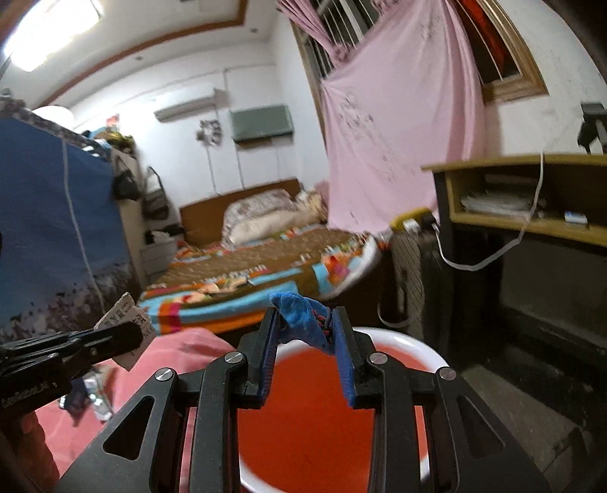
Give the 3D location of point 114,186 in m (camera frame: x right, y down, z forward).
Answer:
(-1.633, -0.589, 1.491)

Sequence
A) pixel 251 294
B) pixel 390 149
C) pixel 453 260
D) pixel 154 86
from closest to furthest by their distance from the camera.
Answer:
pixel 453 260, pixel 251 294, pixel 390 149, pixel 154 86

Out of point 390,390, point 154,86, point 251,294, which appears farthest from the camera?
point 154,86

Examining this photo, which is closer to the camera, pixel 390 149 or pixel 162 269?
pixel 390 149

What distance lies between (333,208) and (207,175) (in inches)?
61.97

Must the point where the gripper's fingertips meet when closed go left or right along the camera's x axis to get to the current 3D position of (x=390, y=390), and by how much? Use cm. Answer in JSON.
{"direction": "right", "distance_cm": 2.7}

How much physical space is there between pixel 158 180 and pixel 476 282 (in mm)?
2962

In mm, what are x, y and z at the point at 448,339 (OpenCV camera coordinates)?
(475, 278, 608)

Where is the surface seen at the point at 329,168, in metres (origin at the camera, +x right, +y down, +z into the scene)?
(0.232, -0.696, 1.812)

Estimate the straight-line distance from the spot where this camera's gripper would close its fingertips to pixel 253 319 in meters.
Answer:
0.609

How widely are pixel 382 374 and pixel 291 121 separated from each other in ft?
9.664

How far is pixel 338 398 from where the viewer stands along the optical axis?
327 mm

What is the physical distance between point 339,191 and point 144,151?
93.12 inches

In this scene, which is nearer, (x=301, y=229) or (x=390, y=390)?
(x=390, y=390)

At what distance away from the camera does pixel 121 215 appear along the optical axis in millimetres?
1665

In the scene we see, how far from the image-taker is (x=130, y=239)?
69.83 inches

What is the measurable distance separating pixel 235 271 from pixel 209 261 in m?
0.544

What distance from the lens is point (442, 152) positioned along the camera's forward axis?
788mm

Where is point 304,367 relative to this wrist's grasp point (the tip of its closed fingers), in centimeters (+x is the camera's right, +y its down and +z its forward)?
(0.4, 13.9, 19.9)

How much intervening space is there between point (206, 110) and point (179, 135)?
0.451 metres

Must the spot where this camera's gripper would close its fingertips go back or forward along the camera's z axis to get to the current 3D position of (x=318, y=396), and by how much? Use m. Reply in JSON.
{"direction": "forward", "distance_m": 0.194}

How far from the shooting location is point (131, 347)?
108mm

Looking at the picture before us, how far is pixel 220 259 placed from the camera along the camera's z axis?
1.635 metres

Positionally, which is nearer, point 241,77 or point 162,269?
point 162,269

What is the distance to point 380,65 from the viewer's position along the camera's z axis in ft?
2.992

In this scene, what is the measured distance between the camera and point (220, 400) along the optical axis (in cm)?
5.7

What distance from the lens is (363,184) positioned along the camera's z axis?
1.464 m
